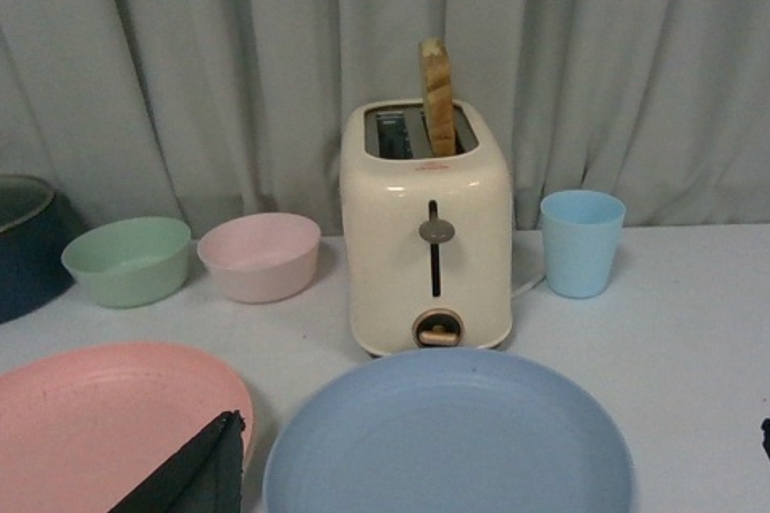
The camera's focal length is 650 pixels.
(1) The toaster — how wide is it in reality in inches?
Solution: The toaster: about 4.9 inches.
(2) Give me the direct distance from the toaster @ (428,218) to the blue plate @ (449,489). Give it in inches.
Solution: Close to 7.1 inches.
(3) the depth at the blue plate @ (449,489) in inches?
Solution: Around 16.1 inches.
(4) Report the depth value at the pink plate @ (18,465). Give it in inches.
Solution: Maybe 17.1 inches.
